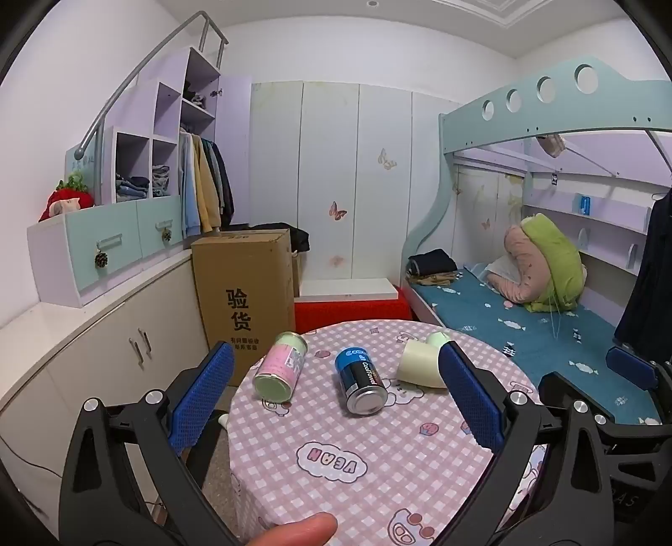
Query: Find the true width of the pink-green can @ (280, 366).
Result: 7 cm
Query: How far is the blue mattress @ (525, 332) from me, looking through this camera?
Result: 103 cm
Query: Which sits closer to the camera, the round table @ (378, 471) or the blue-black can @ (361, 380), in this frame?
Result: the round table
